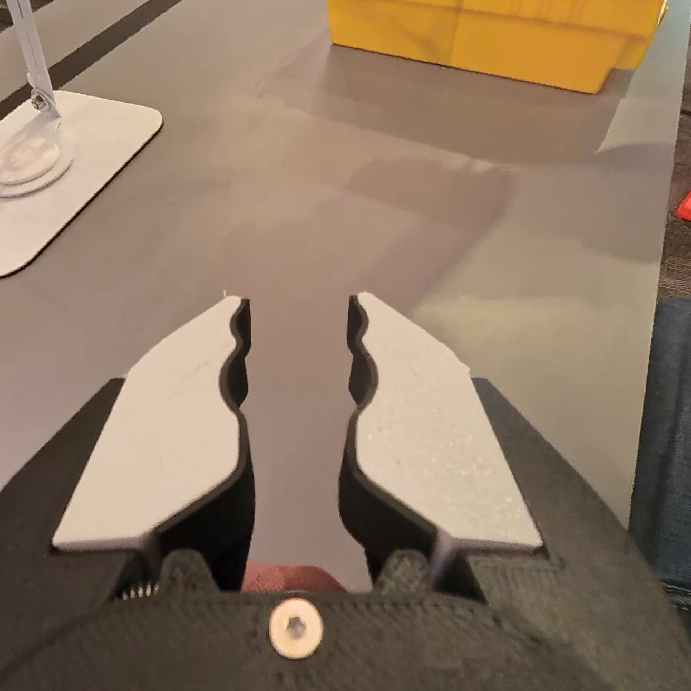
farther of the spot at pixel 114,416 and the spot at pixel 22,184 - the spot at pixel 22,184
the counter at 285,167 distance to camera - 351mm
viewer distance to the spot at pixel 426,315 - 276mm
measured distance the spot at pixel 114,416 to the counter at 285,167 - 318mm
